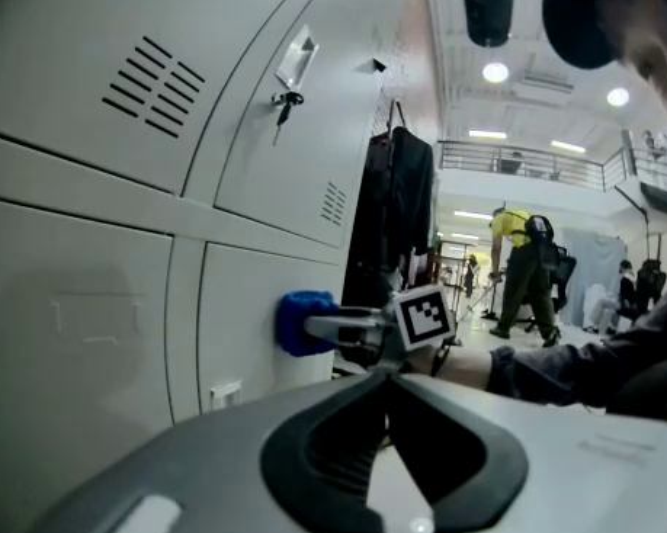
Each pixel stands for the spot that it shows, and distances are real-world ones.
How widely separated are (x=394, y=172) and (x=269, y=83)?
868 mm

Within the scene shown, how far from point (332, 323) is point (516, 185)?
4.361 m

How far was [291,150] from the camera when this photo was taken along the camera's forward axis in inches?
10.56

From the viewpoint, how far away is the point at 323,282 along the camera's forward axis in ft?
1.260

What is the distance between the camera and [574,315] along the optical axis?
90.18 inches

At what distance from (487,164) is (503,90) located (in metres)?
1.687

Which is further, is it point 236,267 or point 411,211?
point 411,211

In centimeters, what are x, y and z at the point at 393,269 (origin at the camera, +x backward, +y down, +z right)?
(-101.6, 1.3, 28.1)

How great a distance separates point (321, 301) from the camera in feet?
0.943

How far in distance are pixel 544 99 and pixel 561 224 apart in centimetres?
262.5

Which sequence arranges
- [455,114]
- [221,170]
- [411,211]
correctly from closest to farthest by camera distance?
[221,170] → [411,211] → [455,114]

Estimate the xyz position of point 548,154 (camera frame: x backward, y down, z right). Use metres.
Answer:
(-2.678, -2.270, 3.956)

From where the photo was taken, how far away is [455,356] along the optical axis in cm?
24.8

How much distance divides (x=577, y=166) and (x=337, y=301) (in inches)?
215.32

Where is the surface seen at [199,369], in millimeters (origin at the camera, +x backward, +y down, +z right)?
(-198, 98, -136)

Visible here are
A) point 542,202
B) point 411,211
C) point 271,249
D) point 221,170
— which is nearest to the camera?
point 221,170

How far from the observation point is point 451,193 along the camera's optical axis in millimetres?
3318

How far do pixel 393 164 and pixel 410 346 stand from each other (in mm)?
948

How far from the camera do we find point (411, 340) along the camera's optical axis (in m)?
0.233

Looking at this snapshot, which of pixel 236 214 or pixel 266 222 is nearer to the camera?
pixel 236 214

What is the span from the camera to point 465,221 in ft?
10.478

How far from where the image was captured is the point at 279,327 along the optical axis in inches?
11.56

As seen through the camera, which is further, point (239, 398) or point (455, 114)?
point (455, 114)
